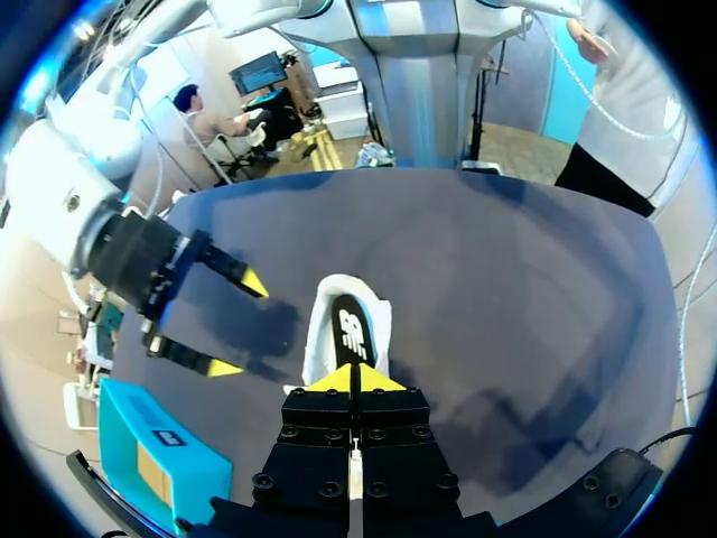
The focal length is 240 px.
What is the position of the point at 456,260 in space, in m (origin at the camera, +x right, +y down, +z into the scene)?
(0.159, -0.023, 0.353)

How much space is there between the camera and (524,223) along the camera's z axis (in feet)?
1.146

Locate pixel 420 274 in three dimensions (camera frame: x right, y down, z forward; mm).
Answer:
(99, -1, 357)

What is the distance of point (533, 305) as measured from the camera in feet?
0.944

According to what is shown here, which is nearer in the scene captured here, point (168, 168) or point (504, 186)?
point (504, 186)

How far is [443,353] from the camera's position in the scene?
0.297m

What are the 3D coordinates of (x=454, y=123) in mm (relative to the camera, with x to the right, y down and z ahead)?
(322, -496, 615)

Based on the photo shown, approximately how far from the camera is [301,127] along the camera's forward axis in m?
2.248

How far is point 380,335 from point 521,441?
0.870ft

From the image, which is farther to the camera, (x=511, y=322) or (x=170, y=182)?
(x=170, y=182)

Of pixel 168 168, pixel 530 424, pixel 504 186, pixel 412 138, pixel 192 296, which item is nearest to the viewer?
pixel 530 424

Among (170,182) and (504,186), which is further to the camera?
(170,182)

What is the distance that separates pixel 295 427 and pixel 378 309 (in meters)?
0.195

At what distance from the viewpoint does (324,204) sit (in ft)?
1.555

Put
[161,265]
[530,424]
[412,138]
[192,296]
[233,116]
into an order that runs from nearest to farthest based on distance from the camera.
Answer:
[161,265] → [530,424] → [192,296] → [412,138] → [233,116]

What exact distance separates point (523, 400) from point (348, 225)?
41.3 centimetres

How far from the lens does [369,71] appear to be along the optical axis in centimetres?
52.9

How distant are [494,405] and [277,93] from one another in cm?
264.0

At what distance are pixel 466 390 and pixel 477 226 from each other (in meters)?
0.268

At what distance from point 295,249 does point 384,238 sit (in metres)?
0.169

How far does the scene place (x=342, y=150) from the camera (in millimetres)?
1850

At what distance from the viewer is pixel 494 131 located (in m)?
1.598

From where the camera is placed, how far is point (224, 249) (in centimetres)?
49.3
